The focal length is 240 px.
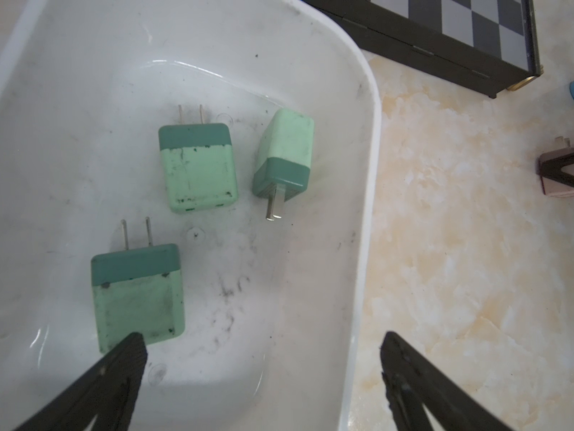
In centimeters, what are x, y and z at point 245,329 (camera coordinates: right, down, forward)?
(-2.8, 6.9, 15.7)

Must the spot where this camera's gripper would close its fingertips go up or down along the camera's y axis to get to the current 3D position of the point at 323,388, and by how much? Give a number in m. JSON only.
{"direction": "down", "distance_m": 0.028}

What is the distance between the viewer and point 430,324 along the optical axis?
0.702 ft

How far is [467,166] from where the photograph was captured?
25.6 centimetres

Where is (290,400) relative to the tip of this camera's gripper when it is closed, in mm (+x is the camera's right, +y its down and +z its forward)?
(10, 48, 41)

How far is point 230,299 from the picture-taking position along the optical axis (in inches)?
6.12

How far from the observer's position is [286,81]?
0.555 ft

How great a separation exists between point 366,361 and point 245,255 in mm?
119

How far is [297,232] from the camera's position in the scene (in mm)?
174

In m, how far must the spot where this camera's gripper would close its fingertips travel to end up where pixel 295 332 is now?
0.058

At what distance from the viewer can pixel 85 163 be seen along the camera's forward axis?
0.426ft

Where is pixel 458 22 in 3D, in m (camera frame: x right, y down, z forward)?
(0.146, -0.156, 0.219)

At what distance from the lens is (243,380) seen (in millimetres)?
153

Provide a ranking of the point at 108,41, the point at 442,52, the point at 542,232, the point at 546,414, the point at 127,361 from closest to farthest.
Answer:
the point at 127,361, the point at 108,41, the point at 442,52, the point at 546,414, the point at 542,232

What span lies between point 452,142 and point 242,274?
23.8cm

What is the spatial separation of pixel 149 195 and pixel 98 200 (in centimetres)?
2.8

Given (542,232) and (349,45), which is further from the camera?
(542,232)

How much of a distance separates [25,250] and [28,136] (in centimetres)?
5.1

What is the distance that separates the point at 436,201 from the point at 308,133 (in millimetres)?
157

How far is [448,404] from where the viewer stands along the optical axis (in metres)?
0.067

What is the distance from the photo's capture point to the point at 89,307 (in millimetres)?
126

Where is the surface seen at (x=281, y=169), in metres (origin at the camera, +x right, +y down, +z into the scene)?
(-0.004, -0.024, 0.136)

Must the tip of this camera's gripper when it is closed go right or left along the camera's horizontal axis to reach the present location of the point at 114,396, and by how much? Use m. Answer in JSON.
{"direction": "left", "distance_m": 0.048}

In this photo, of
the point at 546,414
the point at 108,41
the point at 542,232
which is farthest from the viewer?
the point at 542,232

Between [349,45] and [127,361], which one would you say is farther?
[349,45]

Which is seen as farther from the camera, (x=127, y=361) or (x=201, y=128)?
(x=201, y=128)

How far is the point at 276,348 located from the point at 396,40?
25.2 centimetres
